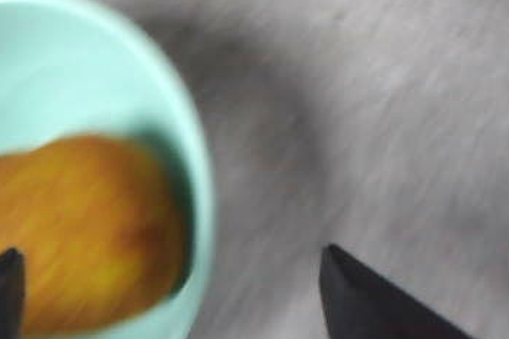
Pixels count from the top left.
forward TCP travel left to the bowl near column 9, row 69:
9.8 cm
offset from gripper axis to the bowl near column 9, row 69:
left: 5.2 cm and up: 0.8 cm
